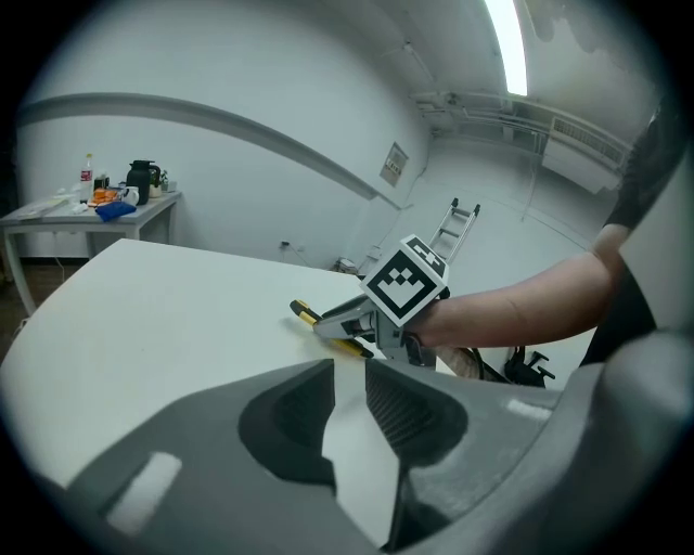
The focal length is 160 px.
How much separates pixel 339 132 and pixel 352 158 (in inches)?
13.11

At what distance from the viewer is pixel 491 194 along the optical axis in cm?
173.4

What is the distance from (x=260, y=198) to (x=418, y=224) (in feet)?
7.36

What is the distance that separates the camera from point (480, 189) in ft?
5.99

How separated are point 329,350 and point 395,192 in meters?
2.62

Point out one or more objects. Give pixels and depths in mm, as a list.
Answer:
- ladder [462,220]: 2018 mm

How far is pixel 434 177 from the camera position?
2284mm

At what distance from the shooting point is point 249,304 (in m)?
0.29

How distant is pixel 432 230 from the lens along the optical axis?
2304 millimetres

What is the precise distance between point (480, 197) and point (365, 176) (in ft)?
5.55

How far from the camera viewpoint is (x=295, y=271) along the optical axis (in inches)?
18.80

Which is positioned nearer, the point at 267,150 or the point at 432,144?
the point at 267,150

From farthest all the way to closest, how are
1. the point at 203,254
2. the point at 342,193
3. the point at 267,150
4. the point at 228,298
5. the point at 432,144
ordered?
1. the point at 432,144
2. the point at 342,193
3. the point at 267,150
4. the point at 203,254
5. the point at 228,298

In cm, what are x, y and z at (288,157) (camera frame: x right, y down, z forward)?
(-58.7, -119.3, 136.2)

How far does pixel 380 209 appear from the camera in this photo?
7.841ft

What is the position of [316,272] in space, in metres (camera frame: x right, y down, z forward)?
(-0.105, -0.016, 0.528)

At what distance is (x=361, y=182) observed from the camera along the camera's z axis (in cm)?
197.0

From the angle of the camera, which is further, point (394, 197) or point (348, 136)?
point (394, 197)
